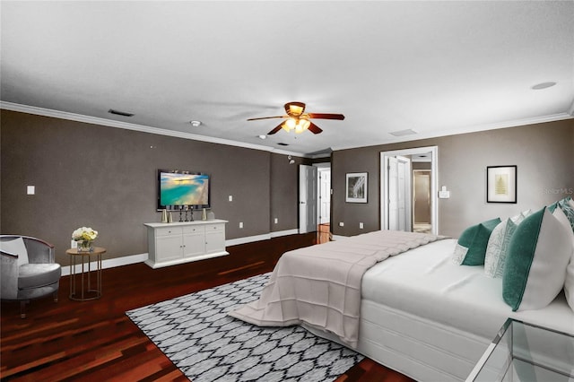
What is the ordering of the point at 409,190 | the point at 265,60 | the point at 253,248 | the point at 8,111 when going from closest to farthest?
the point at 265,60
the point at 8,111
the point at 253,248
the point at 409,190

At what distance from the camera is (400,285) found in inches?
73.6

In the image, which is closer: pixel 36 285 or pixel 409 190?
pixel 36 285

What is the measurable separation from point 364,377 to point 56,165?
16.1 feet

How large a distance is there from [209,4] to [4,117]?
3.90m

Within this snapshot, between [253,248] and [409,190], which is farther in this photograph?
[409,190]

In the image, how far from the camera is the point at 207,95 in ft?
11.3

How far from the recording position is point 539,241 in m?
1.42

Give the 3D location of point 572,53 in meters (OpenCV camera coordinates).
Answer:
(2.48, -1.20, 2.38)

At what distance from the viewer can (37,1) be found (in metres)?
1.76

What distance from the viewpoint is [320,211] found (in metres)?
9.48

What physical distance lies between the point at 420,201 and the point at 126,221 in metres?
9.48

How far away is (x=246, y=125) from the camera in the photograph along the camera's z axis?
4918 mm

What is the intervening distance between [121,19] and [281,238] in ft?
20.1

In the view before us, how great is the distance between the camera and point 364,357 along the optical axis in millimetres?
2068

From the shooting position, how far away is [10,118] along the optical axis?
12.5ft

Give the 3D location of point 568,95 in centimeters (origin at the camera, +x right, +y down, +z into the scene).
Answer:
(351, -119, 343)

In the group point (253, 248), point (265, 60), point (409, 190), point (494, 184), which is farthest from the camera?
point (409, 190)

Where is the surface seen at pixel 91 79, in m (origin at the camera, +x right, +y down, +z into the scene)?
(-2.12, -1.21, 2.96)

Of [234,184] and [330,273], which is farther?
[234,184]

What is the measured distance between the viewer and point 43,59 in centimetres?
252

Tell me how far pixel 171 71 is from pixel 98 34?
715mm

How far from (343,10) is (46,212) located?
4776mm
